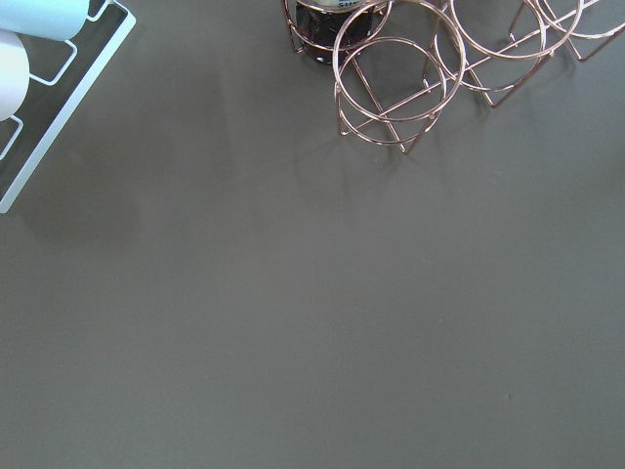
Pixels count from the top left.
At what distance from the camera does the spot at pixel (177, 141) appear in inches? Number only.

17

In this picture, how far from the camera is the spot at pixel (110, 131) in inches? Number only.

17

How far into the scene is the spot at pixel (155, 259), counting from the camera in inches? Number only.

17

What's the range from the camera to the spot at pixel (296, 268) in inches? Number only.

17

is the spot at pixel (190, 147) further away than 20 inches from cam
Write 1 for yes and 0 for no.

0

Camera distance of the spot at pixel (390, 423) in inches? Number only.

16

